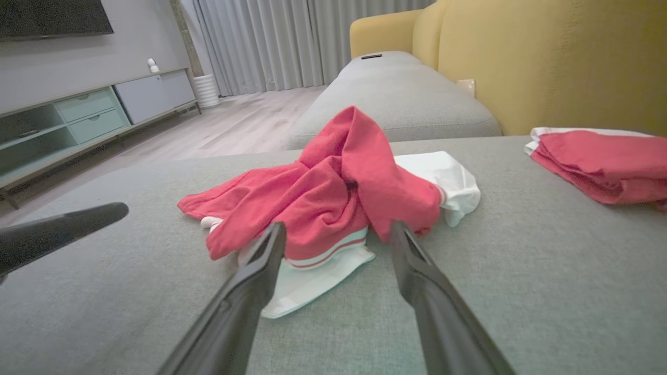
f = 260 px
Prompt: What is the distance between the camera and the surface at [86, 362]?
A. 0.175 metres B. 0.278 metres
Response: A

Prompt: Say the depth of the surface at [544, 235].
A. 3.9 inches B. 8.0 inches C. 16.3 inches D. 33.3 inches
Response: B

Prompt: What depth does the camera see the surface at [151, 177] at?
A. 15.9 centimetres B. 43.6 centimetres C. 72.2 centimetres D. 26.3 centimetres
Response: B

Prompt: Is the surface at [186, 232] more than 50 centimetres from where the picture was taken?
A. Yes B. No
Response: B

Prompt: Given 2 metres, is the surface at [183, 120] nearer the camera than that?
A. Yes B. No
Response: B

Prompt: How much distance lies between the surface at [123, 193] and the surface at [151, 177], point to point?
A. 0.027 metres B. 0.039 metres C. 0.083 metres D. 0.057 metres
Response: D

